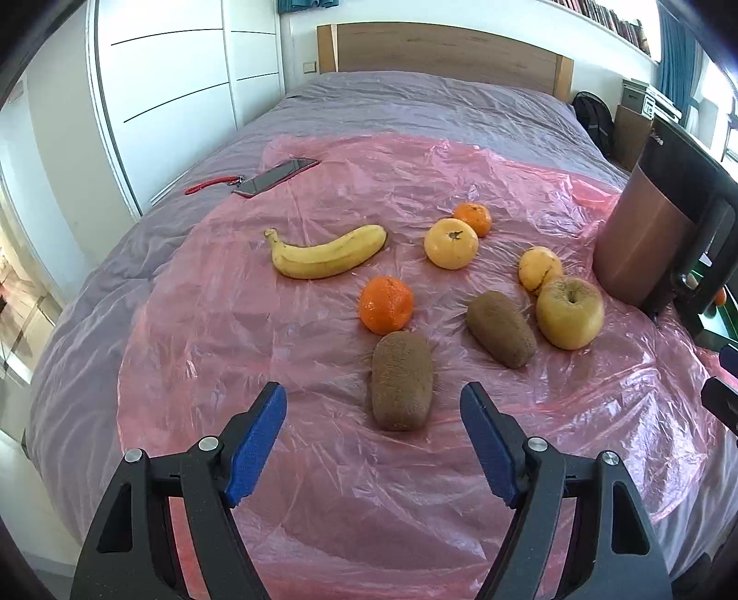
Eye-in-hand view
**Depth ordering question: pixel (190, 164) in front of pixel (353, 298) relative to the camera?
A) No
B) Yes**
A

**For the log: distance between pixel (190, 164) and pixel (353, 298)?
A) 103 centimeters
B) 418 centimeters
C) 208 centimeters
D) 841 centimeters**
A

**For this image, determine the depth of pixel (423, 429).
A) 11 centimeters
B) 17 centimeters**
B

